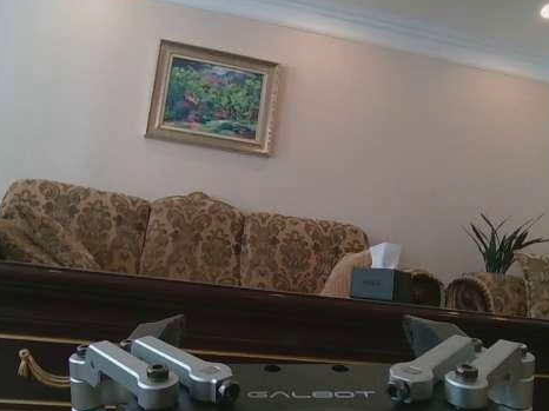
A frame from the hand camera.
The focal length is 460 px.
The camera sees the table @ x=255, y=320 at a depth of 0.72 m.
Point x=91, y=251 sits 2.33 m from the camera.
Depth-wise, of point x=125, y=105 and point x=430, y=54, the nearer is point x=125, y=105.
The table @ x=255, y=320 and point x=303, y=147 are 2.39 m apart.
